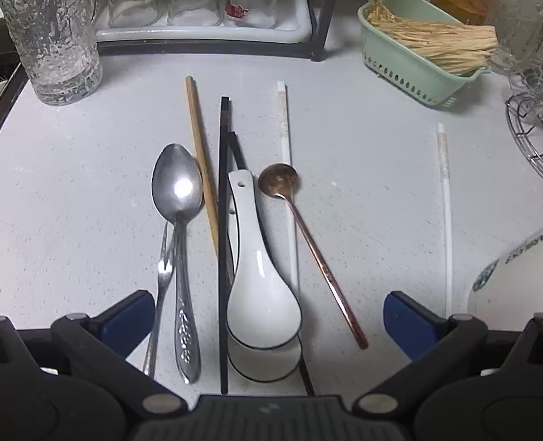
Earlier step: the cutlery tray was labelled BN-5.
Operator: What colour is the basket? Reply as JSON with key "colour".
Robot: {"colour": "green"}
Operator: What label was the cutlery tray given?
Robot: BN-5
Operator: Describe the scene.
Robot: Spoons, a fork and chopsticks lie in a loose group on a pale surface, with one more chopstick off to the right. Glasses, a rack and a small basket of thin strands sit around the edges. The black gripper with two blue pads is visible at the bottom.
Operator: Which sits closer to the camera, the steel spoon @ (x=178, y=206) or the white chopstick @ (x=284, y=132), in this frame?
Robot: steel spoon
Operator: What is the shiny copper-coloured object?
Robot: It is a long-handled spoon.
